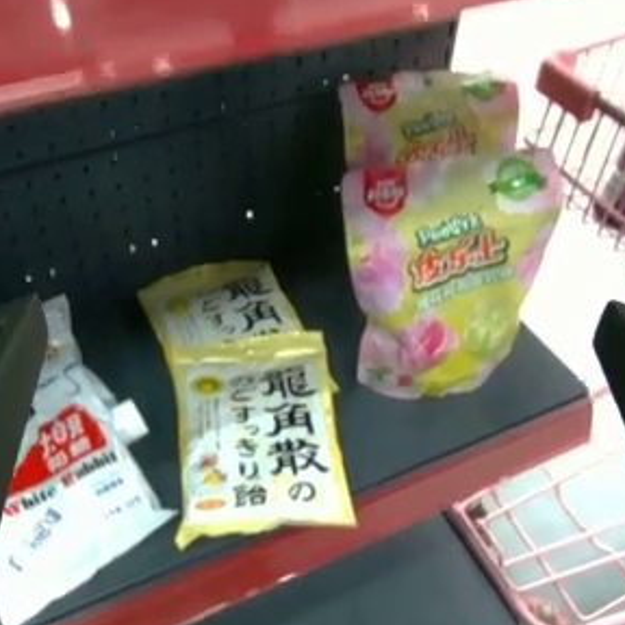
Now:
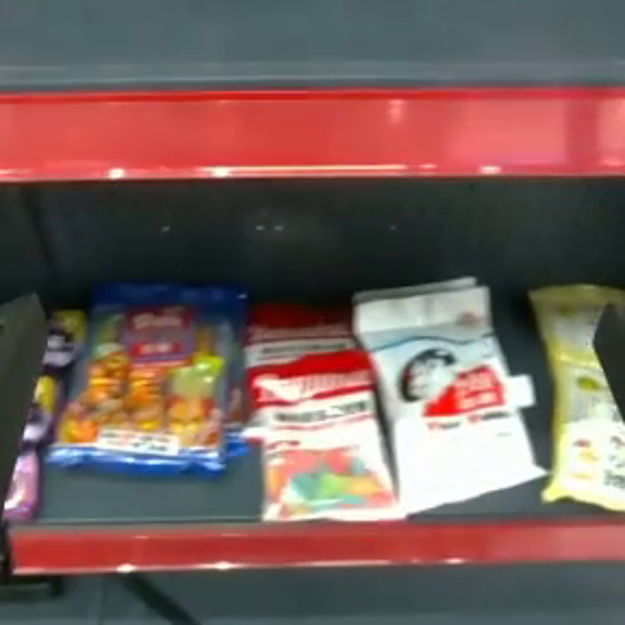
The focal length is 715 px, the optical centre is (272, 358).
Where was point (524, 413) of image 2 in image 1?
[133, 449]
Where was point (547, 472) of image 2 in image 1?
[176, 512]
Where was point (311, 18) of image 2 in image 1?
out of view
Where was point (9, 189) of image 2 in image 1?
out of view
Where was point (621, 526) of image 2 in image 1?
[271, 546]
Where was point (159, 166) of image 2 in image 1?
out of view
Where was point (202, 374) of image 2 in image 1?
out of view
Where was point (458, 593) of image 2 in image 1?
out of view
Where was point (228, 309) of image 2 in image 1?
out of view
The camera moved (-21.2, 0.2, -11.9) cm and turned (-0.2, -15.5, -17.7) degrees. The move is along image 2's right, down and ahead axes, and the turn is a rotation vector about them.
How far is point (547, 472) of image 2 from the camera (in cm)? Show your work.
Same point in image 1: (176, 512)
Lens distortion: small
Without the rotation = (176, 512) rotated by (0.2, 15.5, 17.7) degrees = (326, 502)
Disparity in x = 326 - 547 = -221 px
Pixels from centre = 326 - 272 = 54 px
Depth = (focal length * move right - pixels from centre * move ahead) / disparity = (715 * (-21.2) - 54 * (-11.9)) / (-221) = (-15158 - (-642.6)) / (-221) = -14515.4 / (-221) = 65.7 cm
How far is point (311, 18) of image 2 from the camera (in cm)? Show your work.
Same point in image 1: out of view, so can't triangulate
Depth: about 37.5 cm
